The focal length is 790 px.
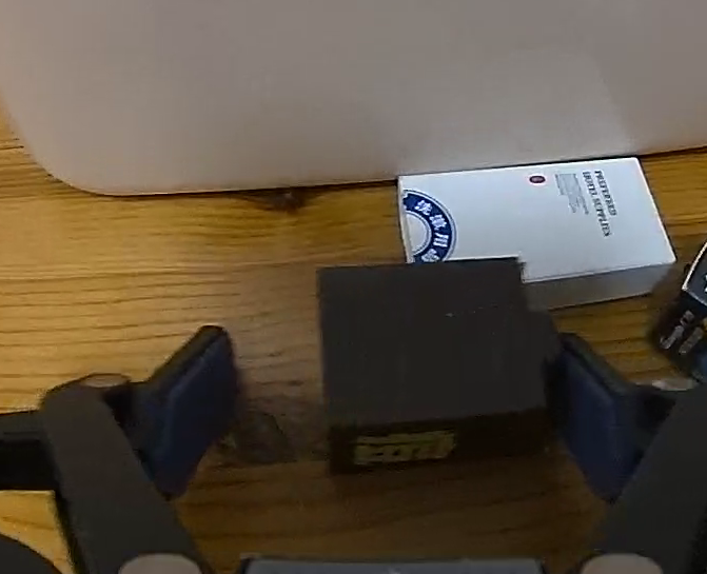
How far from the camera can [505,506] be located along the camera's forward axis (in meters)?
0.16

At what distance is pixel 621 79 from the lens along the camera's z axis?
155 mm

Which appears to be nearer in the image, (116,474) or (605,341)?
(116,474)

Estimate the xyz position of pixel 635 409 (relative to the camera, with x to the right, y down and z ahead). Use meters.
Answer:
(0.040, 0.018, 0.107)

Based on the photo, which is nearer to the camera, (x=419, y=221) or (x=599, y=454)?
(x=599, y=454)

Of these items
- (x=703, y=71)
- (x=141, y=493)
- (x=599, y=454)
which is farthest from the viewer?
(x=703, y=71)

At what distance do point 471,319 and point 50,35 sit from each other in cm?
9.1

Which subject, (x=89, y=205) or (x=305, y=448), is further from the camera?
(x=89, y=205)

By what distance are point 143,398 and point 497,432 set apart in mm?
61

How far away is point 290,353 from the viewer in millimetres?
172

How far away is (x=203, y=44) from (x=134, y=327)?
0.07 metres

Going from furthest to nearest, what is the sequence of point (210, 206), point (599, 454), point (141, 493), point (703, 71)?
point (210, 206) → point (703, 71) → point (599, 454) → point (141, 493)

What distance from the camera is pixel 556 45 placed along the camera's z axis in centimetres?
14.2

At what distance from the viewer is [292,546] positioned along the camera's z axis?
152mm

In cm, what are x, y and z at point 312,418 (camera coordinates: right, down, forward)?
(-0.9, 2.8, 16.5)

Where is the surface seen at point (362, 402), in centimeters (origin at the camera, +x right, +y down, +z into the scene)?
(0.1, 1.9, 13.1)

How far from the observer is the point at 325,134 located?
0.530 ft

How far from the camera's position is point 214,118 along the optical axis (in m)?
0.15

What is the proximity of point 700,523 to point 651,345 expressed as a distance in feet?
0.35

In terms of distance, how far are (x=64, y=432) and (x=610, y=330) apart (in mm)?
125

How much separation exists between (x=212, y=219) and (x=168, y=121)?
38mm

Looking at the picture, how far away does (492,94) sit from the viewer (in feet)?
0.51

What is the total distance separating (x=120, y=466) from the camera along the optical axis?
0.276ft
